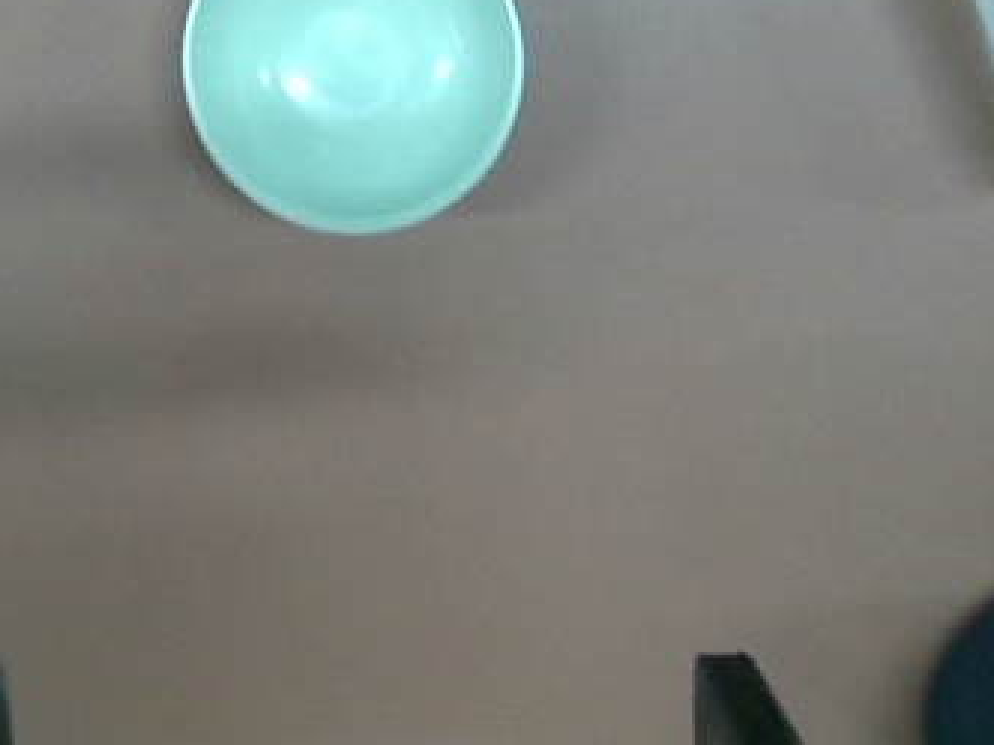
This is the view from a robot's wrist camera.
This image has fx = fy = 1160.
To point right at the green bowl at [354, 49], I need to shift 0.02 meters to the left and 0.11 meters up.
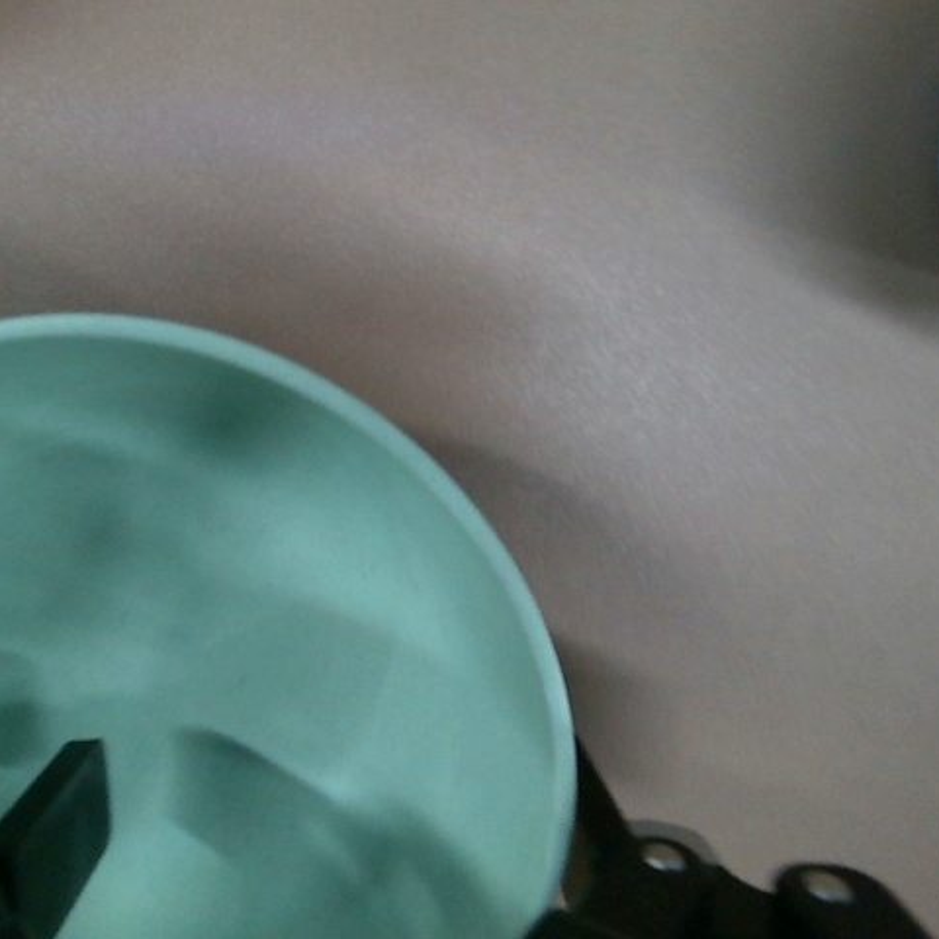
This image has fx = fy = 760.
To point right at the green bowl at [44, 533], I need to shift 0.05 meters to the left and 0.05 meters up.
